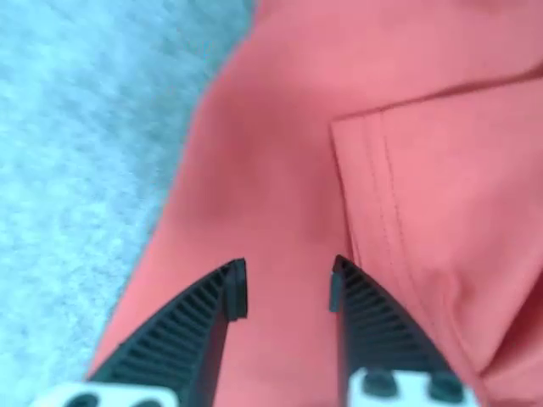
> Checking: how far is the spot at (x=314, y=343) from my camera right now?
16.7 cm
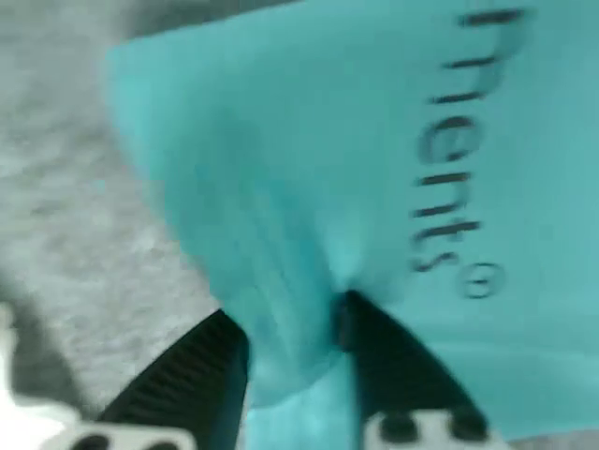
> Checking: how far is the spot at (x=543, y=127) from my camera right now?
9.1 cm
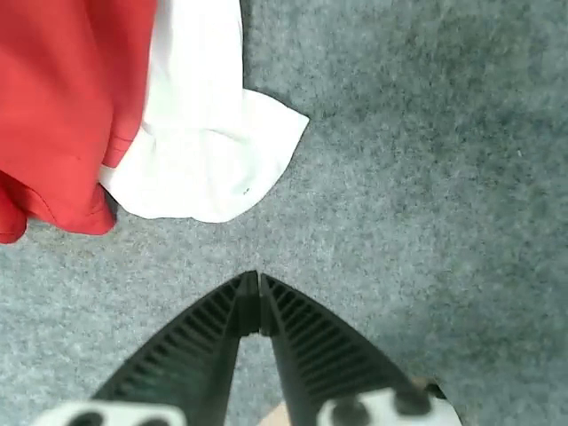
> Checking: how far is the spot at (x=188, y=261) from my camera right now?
23.6 cm
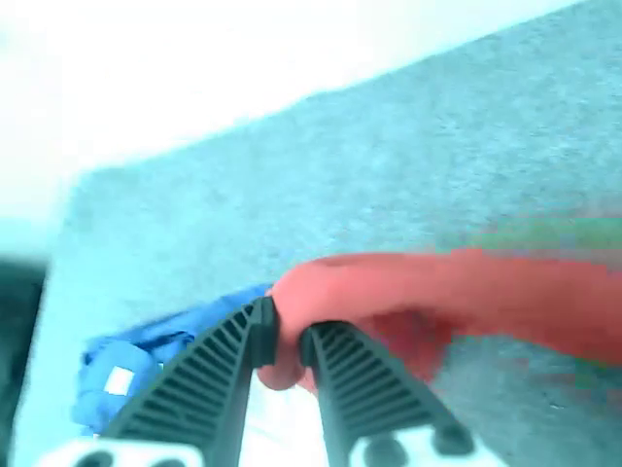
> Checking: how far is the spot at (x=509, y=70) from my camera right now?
43.6 cm
